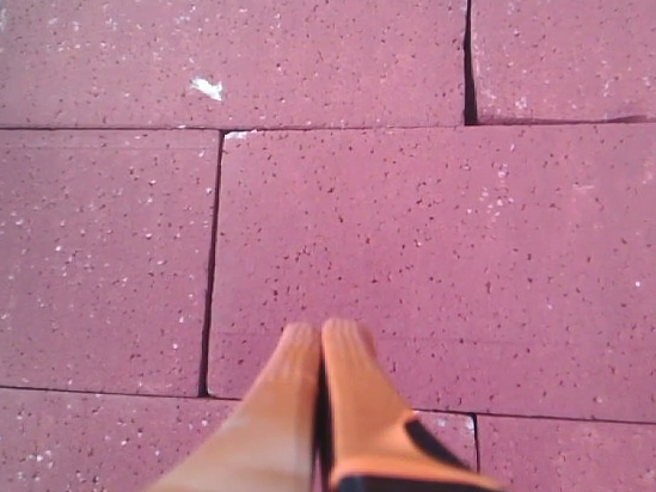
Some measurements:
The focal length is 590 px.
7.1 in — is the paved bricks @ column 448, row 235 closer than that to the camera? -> no
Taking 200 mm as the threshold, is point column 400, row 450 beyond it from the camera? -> no
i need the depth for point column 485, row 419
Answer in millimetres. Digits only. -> 237
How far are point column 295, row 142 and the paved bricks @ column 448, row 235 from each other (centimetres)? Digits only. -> 8
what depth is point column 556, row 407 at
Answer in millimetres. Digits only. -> 234
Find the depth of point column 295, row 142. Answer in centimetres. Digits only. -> 26
